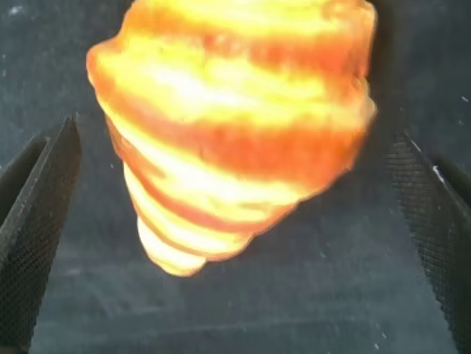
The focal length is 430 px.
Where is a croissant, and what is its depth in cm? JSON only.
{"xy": [236, 88], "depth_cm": 9.9}
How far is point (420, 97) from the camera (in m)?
0.139
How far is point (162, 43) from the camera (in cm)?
10.2
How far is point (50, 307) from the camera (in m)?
0.247
